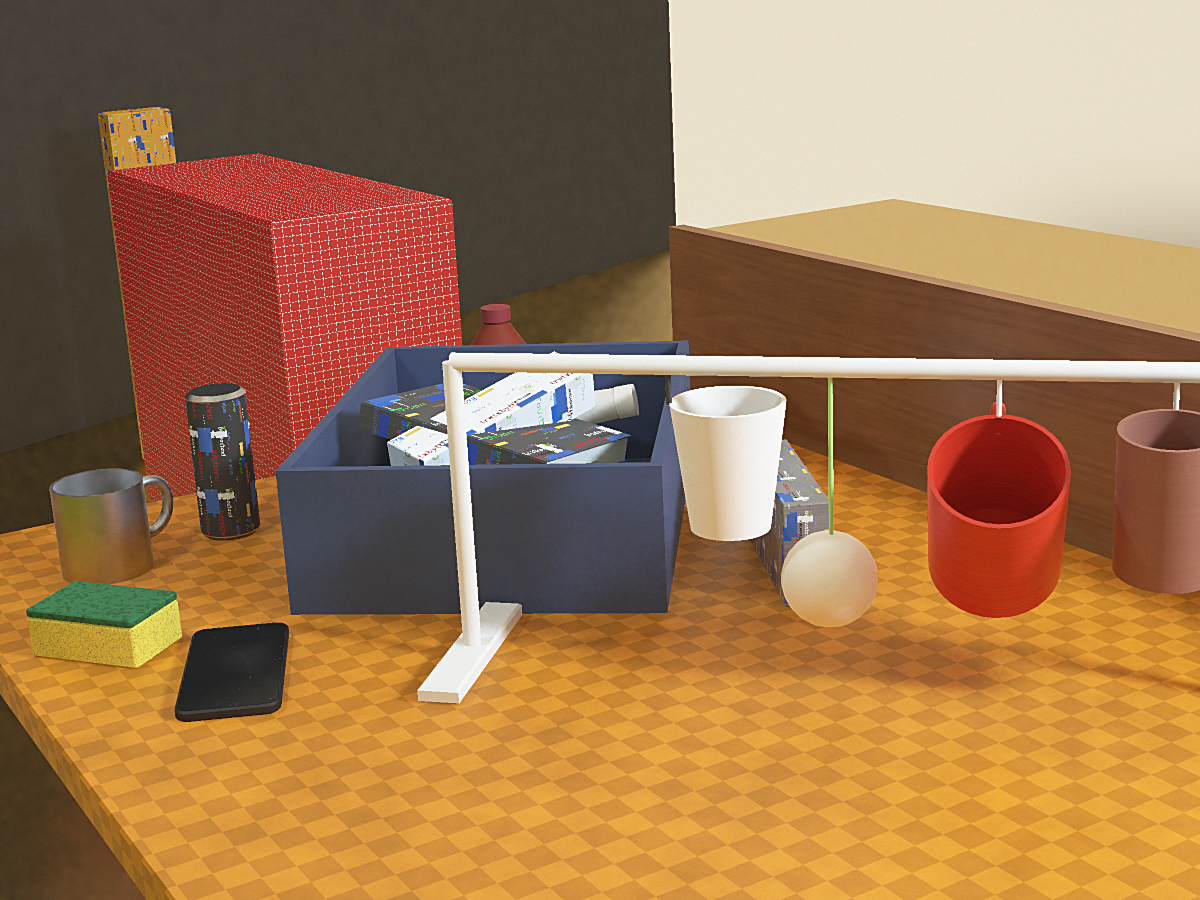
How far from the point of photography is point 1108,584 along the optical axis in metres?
1.357

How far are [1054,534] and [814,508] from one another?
0.812 ft

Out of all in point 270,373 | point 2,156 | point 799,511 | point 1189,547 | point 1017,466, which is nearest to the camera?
point 1189,547

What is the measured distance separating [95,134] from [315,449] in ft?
11.099

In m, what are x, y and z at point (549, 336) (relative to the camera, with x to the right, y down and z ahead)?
(-0.157, -0.353, 5.384)

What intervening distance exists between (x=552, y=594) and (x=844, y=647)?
23.3 cm

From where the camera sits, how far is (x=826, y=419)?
5.736ft

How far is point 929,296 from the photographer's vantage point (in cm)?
158.1

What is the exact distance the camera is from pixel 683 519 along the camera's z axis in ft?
5.079

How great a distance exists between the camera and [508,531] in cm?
133.5

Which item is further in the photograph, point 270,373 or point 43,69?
point 43,69

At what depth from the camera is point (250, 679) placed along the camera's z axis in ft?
4.064

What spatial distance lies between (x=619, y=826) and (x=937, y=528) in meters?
0.287

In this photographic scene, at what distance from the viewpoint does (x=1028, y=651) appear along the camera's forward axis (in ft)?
4.079

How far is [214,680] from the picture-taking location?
4.068ft

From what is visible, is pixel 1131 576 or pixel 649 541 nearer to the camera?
pixel 1131 576

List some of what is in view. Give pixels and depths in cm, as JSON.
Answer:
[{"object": "ball", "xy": [829, 578], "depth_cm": 116.2}, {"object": "sponge", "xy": [104, 624], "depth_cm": 128.2}]

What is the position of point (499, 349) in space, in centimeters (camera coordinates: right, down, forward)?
(-9.9, -9.9, 169.9)
